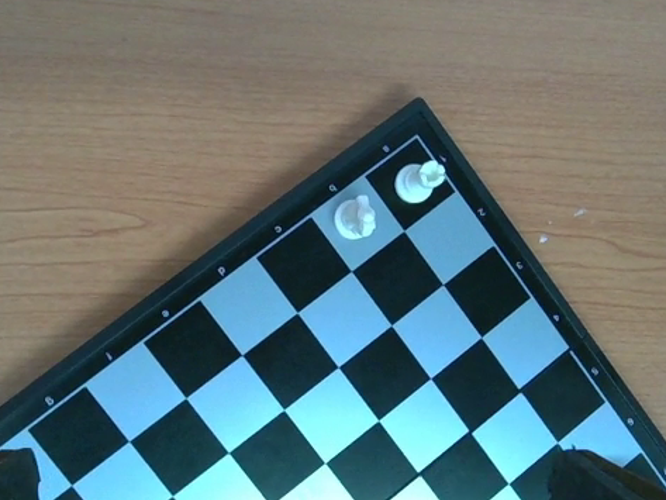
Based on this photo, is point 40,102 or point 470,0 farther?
point 470,0

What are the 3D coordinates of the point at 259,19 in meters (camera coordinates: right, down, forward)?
(-0.036, -0.113, 0.274)

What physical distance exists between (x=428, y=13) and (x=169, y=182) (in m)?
0.16

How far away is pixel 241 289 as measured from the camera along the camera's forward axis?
0.25 m

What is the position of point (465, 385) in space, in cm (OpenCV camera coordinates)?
(6.2, 6.4, 26.3)

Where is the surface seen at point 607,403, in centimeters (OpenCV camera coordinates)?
(13.5, 7.6, 27.6)

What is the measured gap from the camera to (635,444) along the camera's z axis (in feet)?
0.91

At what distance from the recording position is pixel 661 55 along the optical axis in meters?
0.31

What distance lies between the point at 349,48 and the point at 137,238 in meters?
0.14

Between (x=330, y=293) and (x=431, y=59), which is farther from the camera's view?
(x=431, y=59)

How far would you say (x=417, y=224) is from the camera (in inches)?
10.39

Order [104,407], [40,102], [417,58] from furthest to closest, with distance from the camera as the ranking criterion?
[417,58] → [40,102] → [104,407]

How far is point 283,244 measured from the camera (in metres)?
0.25

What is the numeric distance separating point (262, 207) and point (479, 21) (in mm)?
147

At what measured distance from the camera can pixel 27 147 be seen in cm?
25.0

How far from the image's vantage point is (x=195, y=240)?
0.857 feet

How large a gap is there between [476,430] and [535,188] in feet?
0.41

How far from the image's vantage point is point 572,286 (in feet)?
0.96

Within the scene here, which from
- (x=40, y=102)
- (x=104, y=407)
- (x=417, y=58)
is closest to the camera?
(x=104, y=407)

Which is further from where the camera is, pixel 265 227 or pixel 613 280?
pixel 613 280

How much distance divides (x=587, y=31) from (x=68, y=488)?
1.115ft

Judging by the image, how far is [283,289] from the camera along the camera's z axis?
250 mm

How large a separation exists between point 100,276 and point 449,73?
0.655ft
